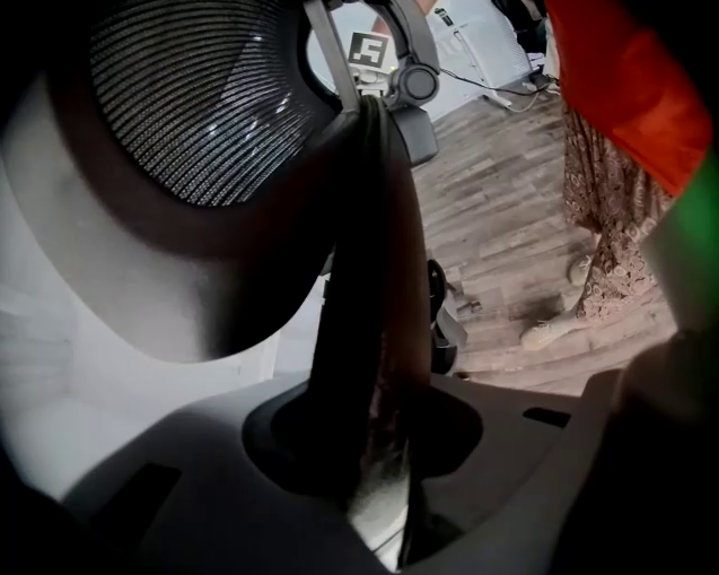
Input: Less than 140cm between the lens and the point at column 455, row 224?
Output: Yes.
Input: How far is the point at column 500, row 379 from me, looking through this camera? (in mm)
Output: From where the picture was taken, the point at column 500, row 379 is about 622mm away.
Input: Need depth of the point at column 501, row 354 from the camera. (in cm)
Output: The distance between the lens and the point at column 501, row 354 is 65.8cm.
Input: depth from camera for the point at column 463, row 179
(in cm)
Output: Seen from the camera, the point at column 463, row 179 lies at a depth of 108.1cm.
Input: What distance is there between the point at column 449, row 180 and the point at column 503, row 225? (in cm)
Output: distance from the point at column 449, row 180 to the point at column 503, row 225 is roughly 64.7cm
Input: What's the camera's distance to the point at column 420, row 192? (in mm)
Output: The range from the camera to the point at column 420, row 192 is 1373mm.
